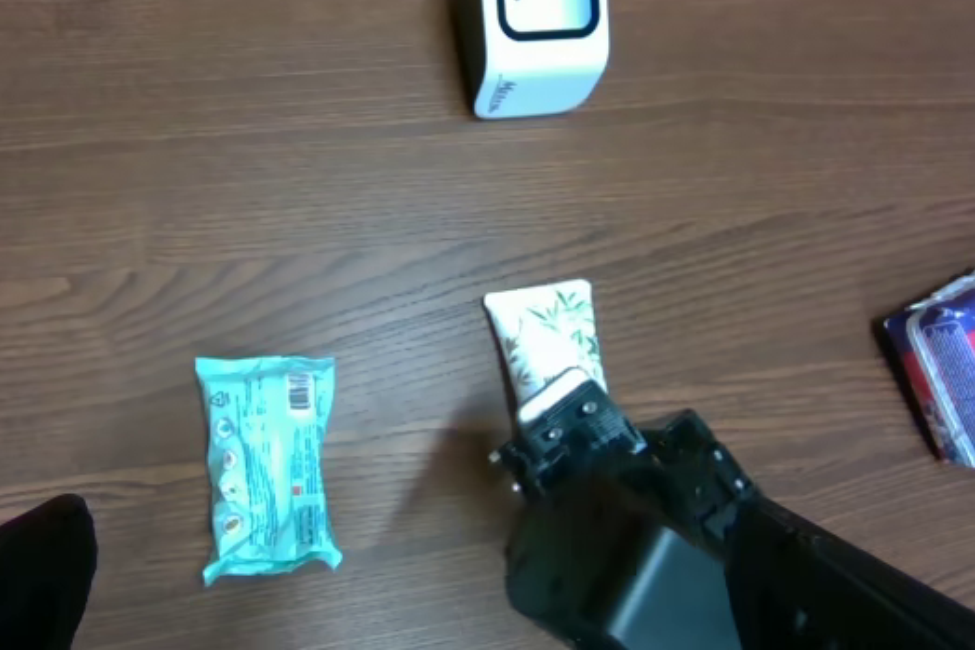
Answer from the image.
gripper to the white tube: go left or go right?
right
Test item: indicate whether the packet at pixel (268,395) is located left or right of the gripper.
left
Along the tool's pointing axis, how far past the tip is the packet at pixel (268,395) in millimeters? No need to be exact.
237 mm
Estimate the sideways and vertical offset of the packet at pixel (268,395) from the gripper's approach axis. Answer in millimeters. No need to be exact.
left 81 mm, down 132 mm
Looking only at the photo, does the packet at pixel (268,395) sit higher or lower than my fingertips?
higher
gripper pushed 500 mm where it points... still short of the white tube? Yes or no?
no
